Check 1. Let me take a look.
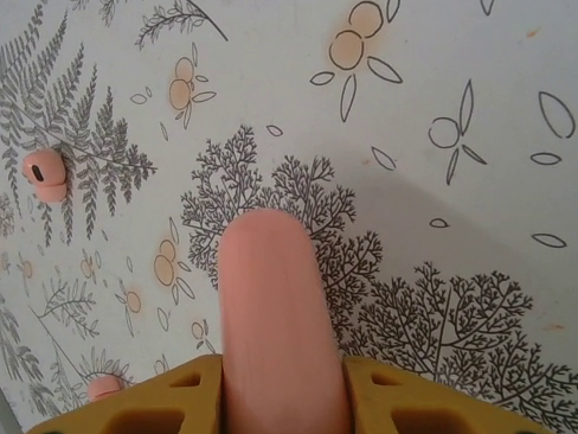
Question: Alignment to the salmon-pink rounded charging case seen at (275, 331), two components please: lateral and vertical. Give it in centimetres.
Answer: left 0.2 cm, up 1.7 cm

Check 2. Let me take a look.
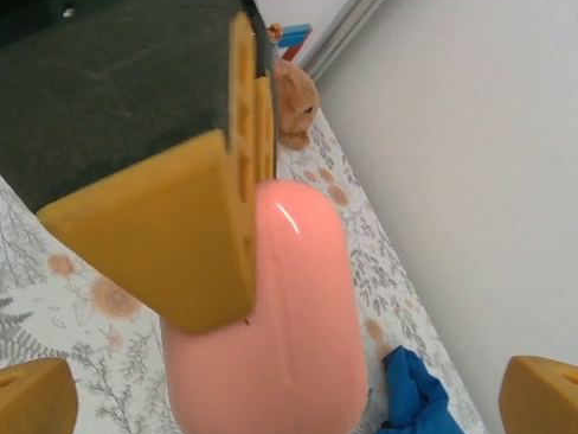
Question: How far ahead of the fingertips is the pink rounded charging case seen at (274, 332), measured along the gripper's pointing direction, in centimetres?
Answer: 0.6 cm

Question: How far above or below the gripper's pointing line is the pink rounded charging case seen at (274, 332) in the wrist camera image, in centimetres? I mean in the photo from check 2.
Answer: up 0.7 cm

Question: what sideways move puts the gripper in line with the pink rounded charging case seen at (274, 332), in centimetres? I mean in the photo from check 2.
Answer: left 0.3 cm

